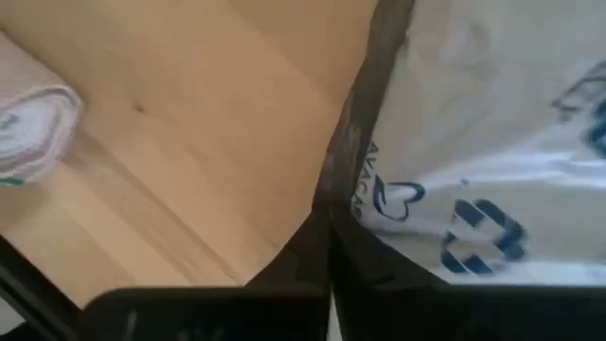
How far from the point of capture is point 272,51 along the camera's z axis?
0.13m

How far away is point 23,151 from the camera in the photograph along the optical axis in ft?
0.46

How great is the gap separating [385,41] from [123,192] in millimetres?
143

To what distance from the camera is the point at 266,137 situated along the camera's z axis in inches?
5.45

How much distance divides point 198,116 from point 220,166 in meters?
0.03

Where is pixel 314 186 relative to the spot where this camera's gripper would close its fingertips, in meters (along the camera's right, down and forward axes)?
(-0.006, -0.012, 0.029)

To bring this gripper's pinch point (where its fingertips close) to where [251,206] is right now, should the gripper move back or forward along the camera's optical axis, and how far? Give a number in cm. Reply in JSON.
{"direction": "forward", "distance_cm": 3.6}

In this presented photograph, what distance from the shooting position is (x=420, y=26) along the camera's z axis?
11.4 cm

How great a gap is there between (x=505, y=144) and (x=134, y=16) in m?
0.16

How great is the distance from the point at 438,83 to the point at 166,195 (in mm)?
131

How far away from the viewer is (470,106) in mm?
111

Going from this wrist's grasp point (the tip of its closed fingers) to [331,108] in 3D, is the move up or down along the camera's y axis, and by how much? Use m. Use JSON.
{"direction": "up", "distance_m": 0.045}

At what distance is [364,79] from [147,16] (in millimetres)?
101

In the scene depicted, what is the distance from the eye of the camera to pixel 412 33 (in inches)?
4.50

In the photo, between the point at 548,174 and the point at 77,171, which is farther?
the point at 77,171

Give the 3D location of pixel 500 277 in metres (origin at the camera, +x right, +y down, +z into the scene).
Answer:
(0.074, 0.040, 0.117)

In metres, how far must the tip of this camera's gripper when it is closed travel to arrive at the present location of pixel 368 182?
0.02

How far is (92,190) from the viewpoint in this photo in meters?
0.16

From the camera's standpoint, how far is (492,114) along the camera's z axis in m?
0.11

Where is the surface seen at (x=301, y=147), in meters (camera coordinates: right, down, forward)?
(-0.001, -0.010, 0.136)

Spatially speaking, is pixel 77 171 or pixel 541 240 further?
pixel 77 171

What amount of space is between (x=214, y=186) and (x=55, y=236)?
0.10 m

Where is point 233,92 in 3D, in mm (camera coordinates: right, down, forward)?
(-31, -35, 138)

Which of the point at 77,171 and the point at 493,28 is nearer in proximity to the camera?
the point at 493,28

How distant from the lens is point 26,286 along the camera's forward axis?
0.18m
